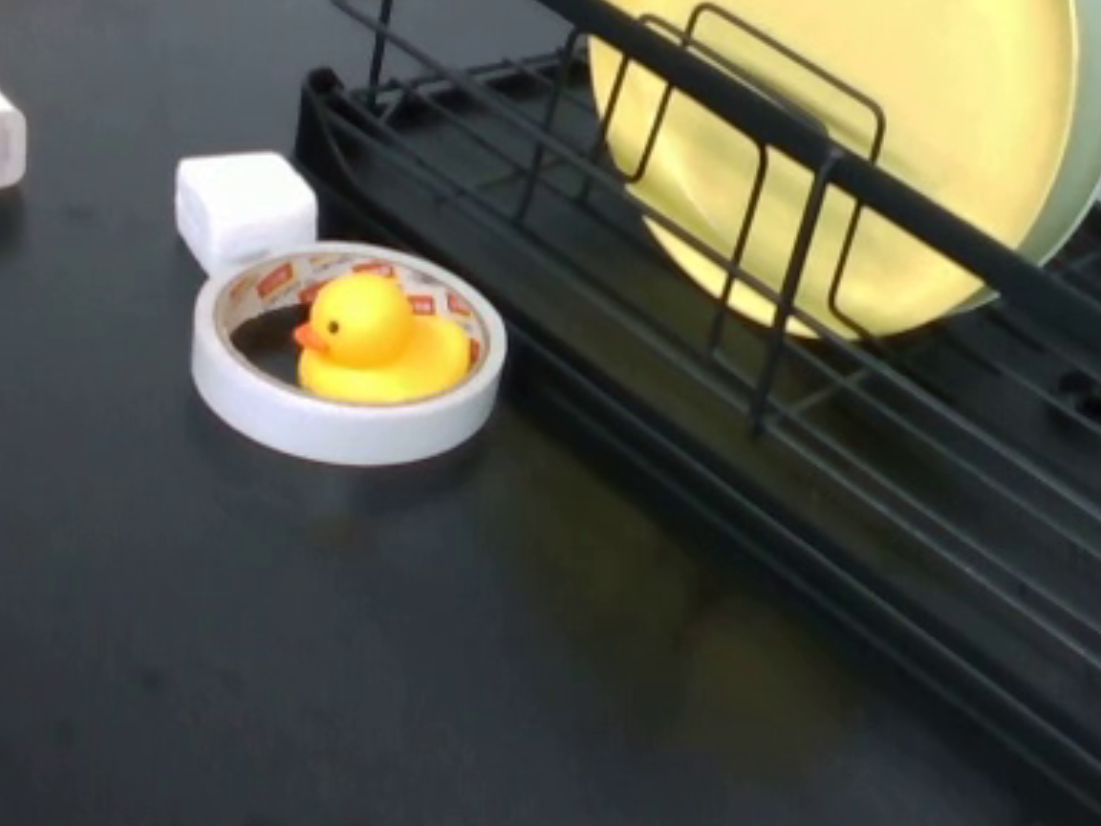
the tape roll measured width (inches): 4
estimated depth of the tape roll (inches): 20
